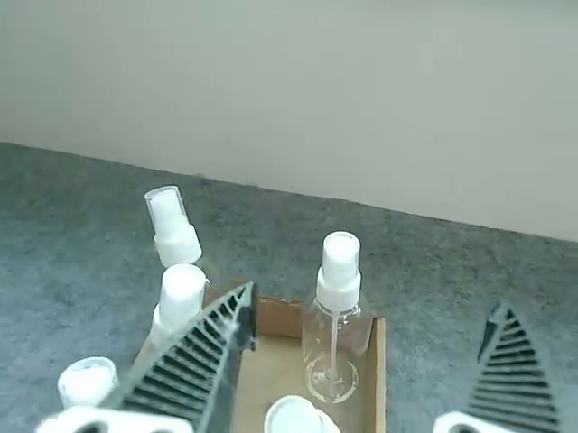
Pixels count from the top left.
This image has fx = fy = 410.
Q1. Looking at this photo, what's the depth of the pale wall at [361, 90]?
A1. around 0.355 metres

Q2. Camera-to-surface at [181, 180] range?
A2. around 0.465 metres

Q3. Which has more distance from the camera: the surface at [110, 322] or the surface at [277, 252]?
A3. the surface at [277, 252]

